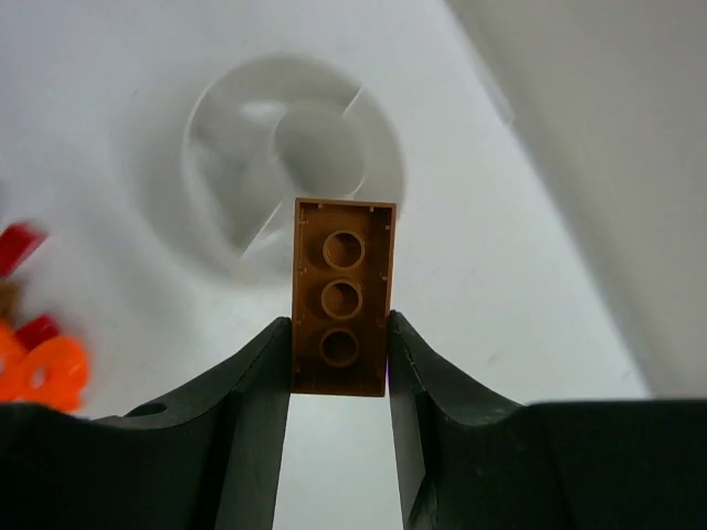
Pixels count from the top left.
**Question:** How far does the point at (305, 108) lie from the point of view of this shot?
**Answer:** about 28.6 centimeters

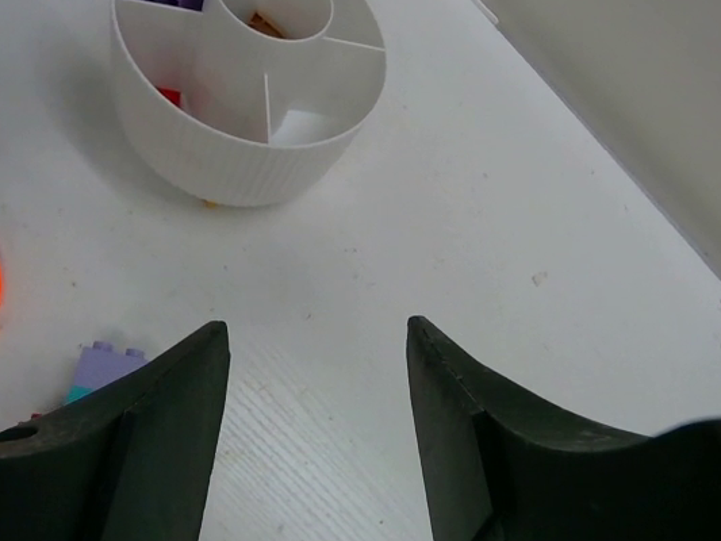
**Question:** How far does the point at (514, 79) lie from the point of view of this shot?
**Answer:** about 50.0 centimeters

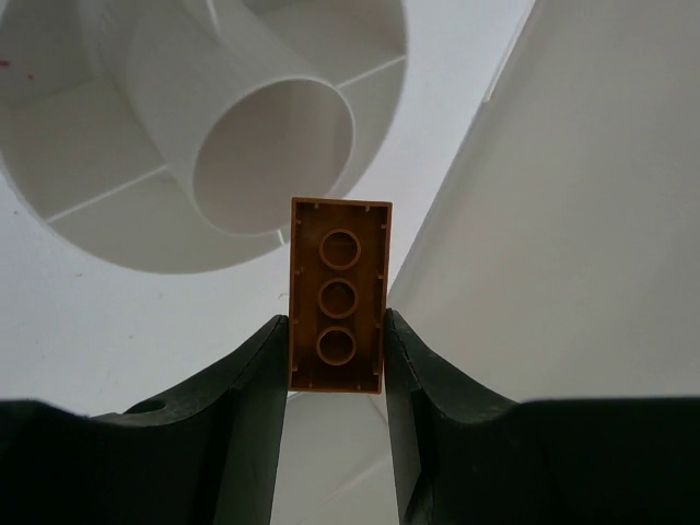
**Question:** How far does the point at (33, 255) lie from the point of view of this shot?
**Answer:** about 24.7 centimeters

